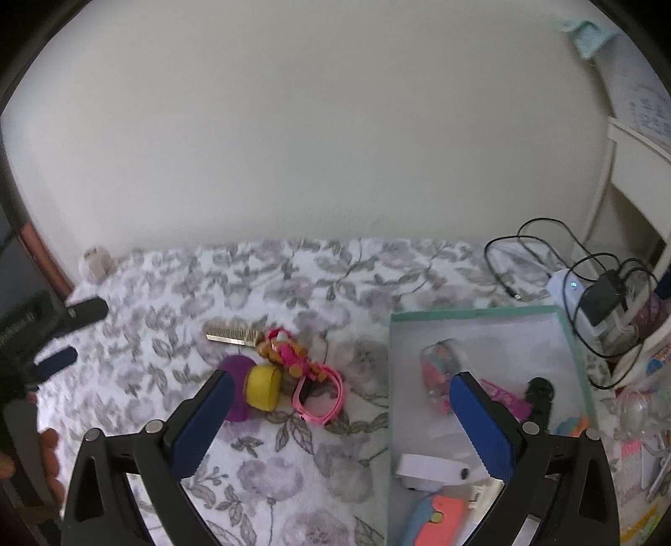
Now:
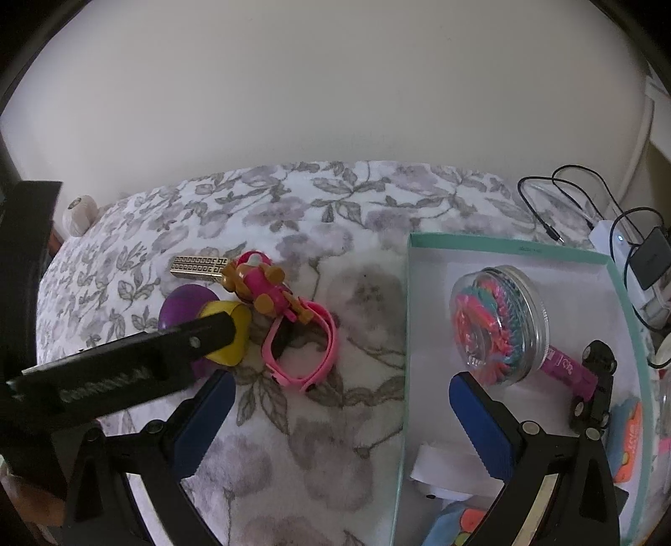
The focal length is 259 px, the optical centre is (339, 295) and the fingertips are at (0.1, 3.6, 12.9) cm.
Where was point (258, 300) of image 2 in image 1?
[291, 368]
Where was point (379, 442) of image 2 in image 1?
[375, 456]
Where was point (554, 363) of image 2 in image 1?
[497, 397]
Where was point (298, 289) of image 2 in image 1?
[313, 354]
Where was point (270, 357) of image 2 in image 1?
[299, 404]
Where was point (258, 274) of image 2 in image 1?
[288, 349]
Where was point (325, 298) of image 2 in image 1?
[333, 361]
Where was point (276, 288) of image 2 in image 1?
[301, 358]
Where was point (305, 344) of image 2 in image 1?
[322, 393]
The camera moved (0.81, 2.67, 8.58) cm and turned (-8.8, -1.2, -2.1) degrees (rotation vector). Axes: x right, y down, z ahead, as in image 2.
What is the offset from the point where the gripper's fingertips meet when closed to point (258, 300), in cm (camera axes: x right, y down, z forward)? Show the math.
Same point in image 1: (291, 368)
Lens distortion: small
With the camera's turn undone = (291, 368) rotated by (8.8, 1.2, 2.1) degrees = (296, 325)
Parallax in x = 296 - 258 = 38 px
Pixels from centre = 296 - 339 = -43 px
Depth = (focal length · move right - pixels from centre · move ahead) / parallax = (259 · 0.81 - (-43) · 8.58) / 38 = (209.79 - (-368.94)) / 38 = 578.73 / 38 = 15.2 cm
Right of the camera ≈ -5.0 cm
Down from the camera ≈ 0.3 cm
From the fingertips = (right, down, depth) - fingertips = (-5.0, 0.3, 15.2) - (0.1, 3.6, 12.9) = (-5.1, -3.3, 2.3) cm
Between the fingers? no
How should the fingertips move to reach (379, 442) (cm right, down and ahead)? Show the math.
Same point in image 1: (375, 456)
Lens distortion: too large to triangulate
Estimated depth ≈ 14.0 cm
Right of the camera ≈ 2.5 cm
Down from the camera ≈ 9.1 cm
From the fingertips = (right, down, depth) - fingertips = (2.5, 9.1, 14.0) - (0.1, 3.6, 12.9) = (2.4, 5.5, 1.1) cm
Between the fingers? no
